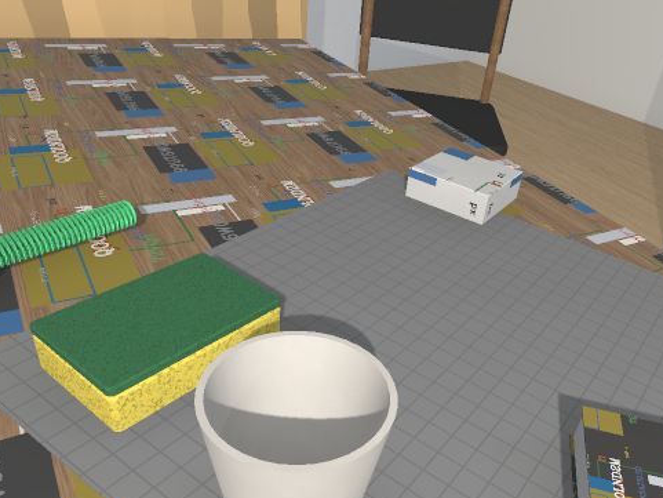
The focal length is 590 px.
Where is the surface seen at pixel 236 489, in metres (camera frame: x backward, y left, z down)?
(-0.211, 0.034, 0.087)

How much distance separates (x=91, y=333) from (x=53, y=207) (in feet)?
0.719

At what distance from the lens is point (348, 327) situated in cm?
38.7

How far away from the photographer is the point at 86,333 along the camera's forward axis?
1.046 feet

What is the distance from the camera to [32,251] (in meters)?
0.419

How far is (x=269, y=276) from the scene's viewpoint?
17.08 inches

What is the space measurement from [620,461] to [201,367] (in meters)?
0.222

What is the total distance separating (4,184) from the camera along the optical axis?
1.741 ft

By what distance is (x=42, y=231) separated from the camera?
1.391ft

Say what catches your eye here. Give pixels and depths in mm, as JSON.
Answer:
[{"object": "sponge", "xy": [152, 337], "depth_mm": 319}, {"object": "cup", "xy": [294, 424], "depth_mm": 272}, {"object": "box", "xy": [463, 185], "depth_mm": 531}]

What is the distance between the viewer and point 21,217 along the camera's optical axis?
48.5 cm

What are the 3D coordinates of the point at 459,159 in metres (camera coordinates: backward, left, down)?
(-0.586, -0.127, -0.087)

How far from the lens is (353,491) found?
8.50 inches
